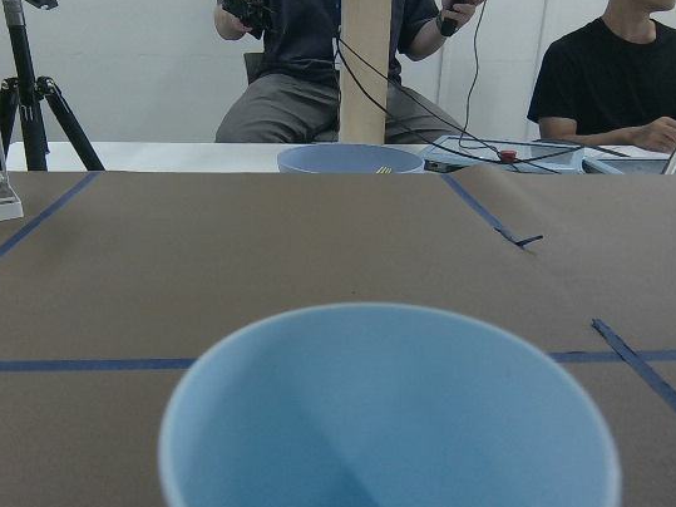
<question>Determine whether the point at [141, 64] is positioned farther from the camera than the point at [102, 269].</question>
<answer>Yes.</answer>
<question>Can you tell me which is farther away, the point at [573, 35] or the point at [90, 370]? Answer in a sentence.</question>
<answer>Of the point at [573, 35] and the point at [90, 370], the more remote from the camera is the point at [573, 35].</answer>
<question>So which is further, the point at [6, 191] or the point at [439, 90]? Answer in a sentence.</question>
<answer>Seen from the camera, of the point at [6, 191] and the point at [439, 90] the further one is the point at [439, 90].</answer>
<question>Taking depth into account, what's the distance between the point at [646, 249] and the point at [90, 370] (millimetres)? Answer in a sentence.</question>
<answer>From the point at [646, 249] to the point at [90, 370] it is 425 millimeters.</answer>
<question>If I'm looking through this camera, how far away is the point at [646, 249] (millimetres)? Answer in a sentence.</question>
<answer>From the look of it, the point at [646, 249] is 481 millimeters from the camera.</answer>
